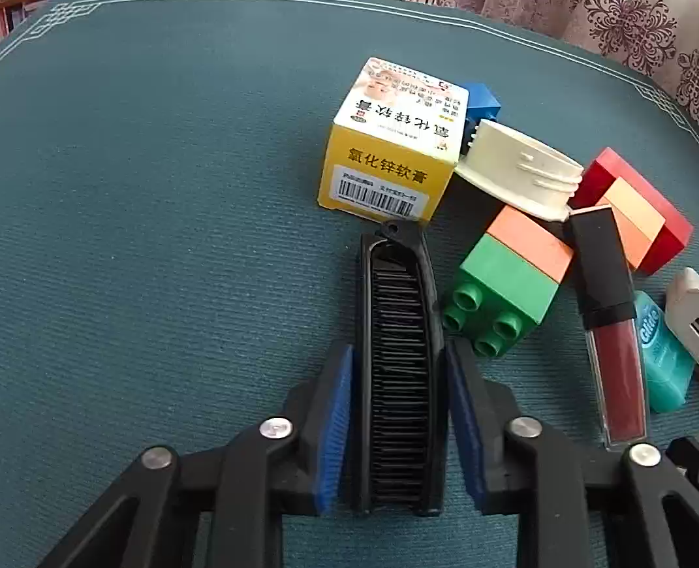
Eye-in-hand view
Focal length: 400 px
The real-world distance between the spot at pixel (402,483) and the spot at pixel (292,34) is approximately 11.0 inches.
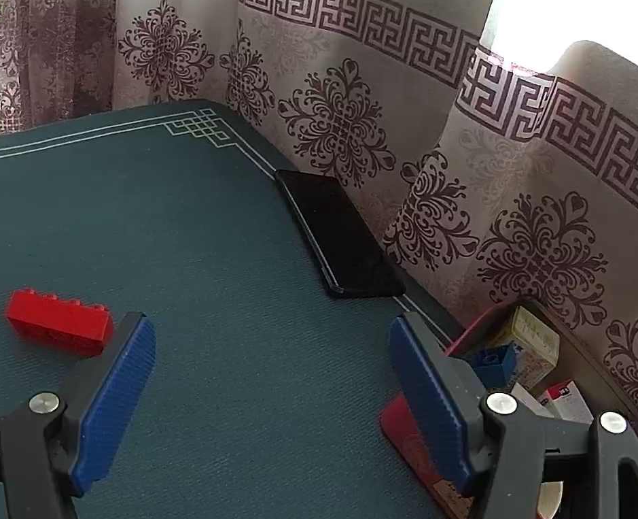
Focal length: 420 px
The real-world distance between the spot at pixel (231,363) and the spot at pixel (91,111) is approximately 20.5 inches.
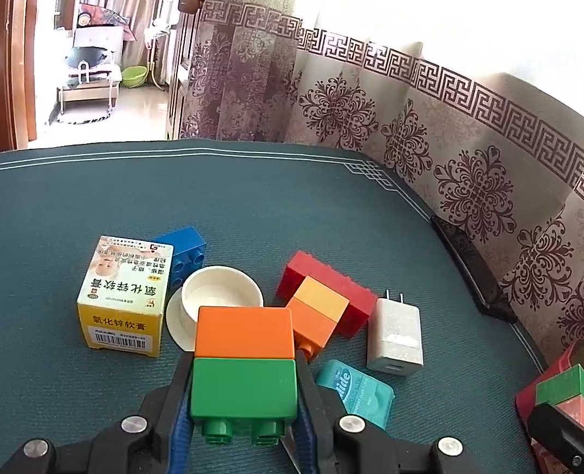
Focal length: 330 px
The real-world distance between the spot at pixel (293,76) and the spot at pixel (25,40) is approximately 86.6 inches.
